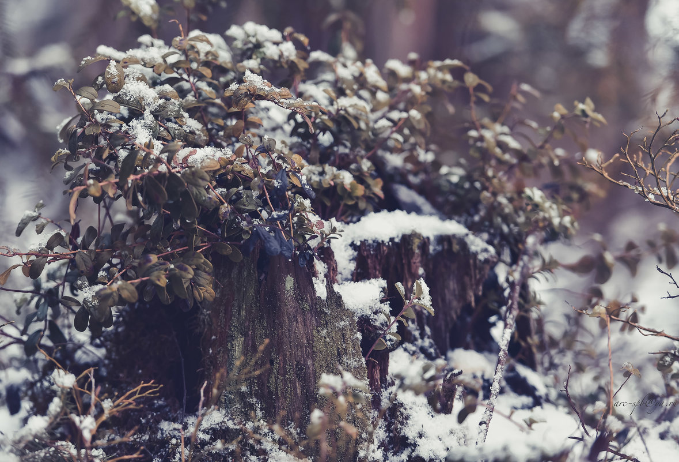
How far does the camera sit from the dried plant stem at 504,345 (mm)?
The dried plant stem at 504,345 sits about 358 millimeters away.

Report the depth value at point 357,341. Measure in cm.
Looks like 33.1 centimeters.

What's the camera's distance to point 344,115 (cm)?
Roughly 36.9 centimeters.

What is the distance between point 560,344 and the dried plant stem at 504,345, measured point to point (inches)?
approx 7.6 inches

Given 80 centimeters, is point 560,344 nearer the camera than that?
Yes

